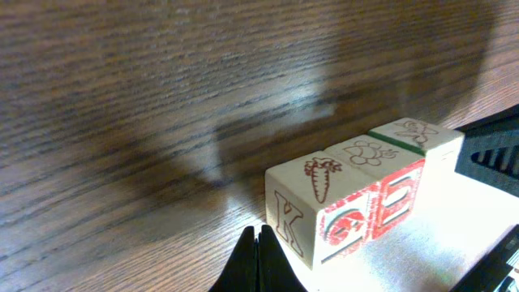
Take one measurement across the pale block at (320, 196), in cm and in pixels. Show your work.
Physical span ≈ 4.1 cm
Opposite edges: (304, 156), (344, 253)
Span in pixels = √((344 − 304)² + (253 − 156)²) = 105 px
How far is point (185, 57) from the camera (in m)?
0.077
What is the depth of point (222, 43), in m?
0.082
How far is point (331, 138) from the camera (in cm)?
12.1
